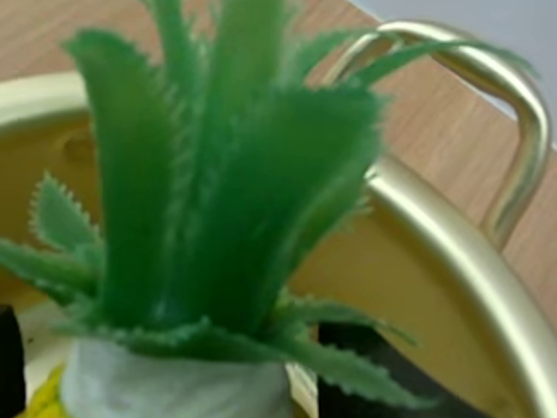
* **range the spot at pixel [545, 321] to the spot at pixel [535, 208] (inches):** 4.9
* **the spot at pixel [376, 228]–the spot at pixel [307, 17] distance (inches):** 6.1
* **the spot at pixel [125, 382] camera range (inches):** 3.5
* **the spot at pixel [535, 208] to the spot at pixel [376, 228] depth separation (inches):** 4.1
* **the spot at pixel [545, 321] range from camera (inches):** 5.3
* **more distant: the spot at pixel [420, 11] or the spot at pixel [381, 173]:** spot at pixel [420, 11]
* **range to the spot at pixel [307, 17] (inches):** 10.8
